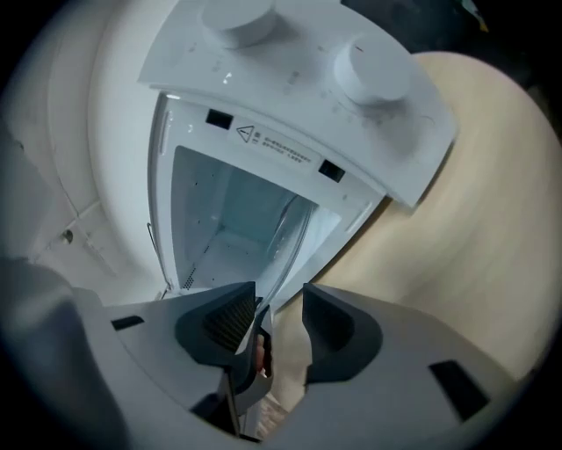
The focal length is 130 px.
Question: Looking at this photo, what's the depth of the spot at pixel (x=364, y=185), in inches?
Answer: Roughly 4.3 in.

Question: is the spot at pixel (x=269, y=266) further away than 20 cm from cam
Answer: Yes

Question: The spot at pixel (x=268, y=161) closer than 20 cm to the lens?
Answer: Yes

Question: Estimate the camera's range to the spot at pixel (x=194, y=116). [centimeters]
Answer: Looks like 8.1 cm.

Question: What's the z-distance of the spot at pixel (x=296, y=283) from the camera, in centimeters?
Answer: It's roughly 18.5 cm from the lens.

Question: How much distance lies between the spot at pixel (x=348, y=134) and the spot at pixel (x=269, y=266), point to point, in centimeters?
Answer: ~31.5 cm

